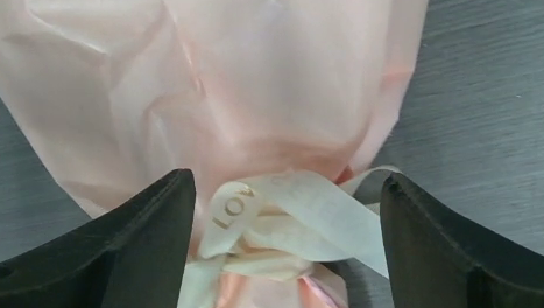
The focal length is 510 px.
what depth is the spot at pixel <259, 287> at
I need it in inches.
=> 10.0 in
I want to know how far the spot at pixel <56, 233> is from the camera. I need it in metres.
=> 0.336 m
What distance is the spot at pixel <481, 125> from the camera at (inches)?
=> 10.4 in
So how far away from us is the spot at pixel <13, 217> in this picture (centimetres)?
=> 34.3 cm
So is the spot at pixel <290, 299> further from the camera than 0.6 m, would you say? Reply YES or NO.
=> NO
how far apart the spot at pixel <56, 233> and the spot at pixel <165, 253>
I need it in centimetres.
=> 24.5 cm
